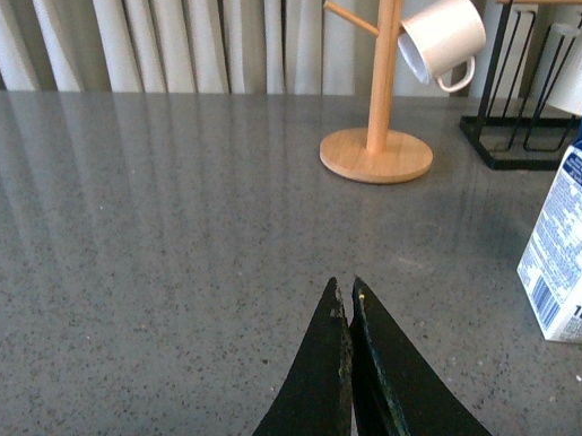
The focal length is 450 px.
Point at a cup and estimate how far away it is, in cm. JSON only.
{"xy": [443, 36], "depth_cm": 42.8}
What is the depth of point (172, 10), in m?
0.654
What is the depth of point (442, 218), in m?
0.418
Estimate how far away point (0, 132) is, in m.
0.579
